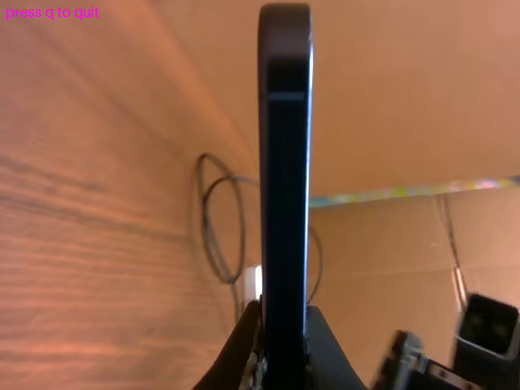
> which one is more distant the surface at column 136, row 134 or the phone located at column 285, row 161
The surface at column 136, row 134
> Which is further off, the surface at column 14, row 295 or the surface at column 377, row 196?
The surface at column 377, row 196
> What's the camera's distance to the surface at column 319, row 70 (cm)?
Roughly 55.1cm
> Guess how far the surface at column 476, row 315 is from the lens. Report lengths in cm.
Roughly 27.8cm
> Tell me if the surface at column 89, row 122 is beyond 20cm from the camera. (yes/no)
Yes
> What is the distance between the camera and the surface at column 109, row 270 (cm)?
Roughly 30.4cm
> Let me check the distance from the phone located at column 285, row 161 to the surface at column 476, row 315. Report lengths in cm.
Roughly 29.8cm
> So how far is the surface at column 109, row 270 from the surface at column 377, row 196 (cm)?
Roughly 85.7cm
